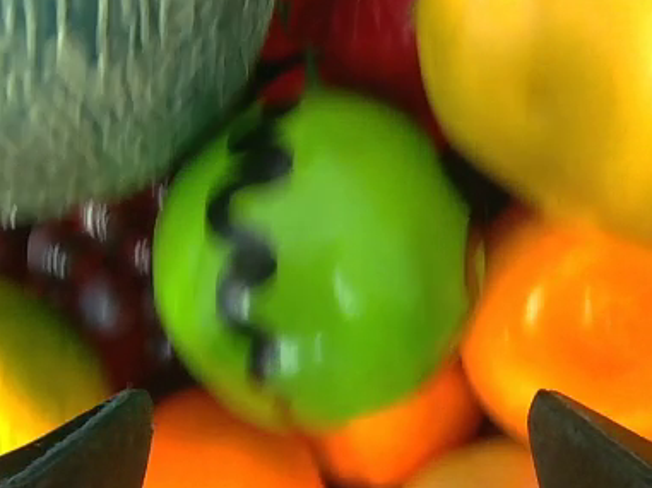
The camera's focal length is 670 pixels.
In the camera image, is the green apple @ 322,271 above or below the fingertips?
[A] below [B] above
B
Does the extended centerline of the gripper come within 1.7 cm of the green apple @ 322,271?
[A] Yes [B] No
B
